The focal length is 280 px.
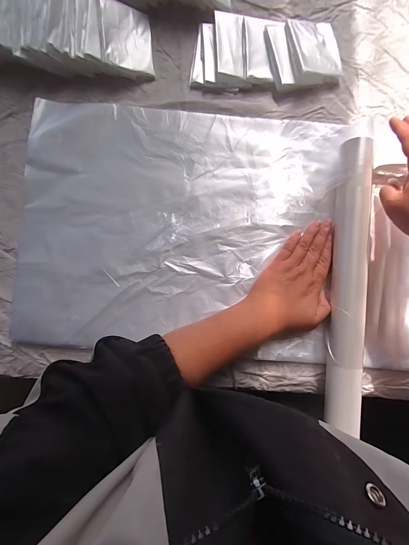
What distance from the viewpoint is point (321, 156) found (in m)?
0.361

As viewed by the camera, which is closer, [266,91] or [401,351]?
[401,351]

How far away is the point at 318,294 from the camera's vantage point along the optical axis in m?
0.329

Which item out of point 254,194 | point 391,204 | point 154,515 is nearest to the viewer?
point 154,515

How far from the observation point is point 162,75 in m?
0.391

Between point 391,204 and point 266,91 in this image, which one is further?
point 266,91

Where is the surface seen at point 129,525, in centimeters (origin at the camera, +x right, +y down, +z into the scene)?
(-3.9, 13.3, 13.7)

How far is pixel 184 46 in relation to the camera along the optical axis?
1.291 feet

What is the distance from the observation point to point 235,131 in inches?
14.63

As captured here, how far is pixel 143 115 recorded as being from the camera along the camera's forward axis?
1.232 feet

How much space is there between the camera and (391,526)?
0.121 metres

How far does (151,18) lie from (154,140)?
16.8cm

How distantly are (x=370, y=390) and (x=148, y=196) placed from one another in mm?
376

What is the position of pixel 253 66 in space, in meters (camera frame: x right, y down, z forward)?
(0.066, -0.267, 0.378)

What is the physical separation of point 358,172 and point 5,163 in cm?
43.9

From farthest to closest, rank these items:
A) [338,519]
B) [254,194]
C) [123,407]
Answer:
[254,194]
[123,407]
[338,519]

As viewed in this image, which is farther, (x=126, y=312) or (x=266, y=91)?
(x=266, y=91)

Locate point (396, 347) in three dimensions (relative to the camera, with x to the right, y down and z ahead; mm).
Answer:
(243, 96, 331)

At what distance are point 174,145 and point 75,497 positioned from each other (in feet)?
1.205

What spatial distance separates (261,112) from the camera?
1.247ft

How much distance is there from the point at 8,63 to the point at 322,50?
406mm

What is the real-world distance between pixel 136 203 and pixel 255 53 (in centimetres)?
25.3

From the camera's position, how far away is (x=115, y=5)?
375mm
